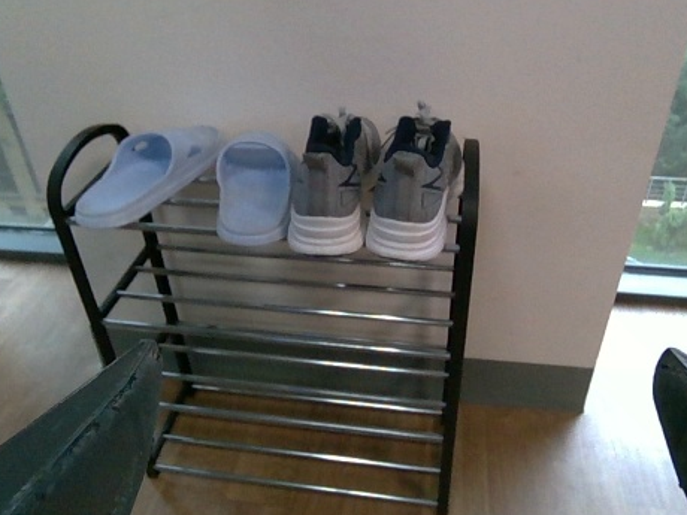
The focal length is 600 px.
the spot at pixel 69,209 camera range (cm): 66.4
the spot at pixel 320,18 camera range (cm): 62.3
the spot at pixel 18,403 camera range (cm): 117.3
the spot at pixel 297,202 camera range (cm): 63.2
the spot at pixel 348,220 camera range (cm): 63.1
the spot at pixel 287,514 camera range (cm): 92.7
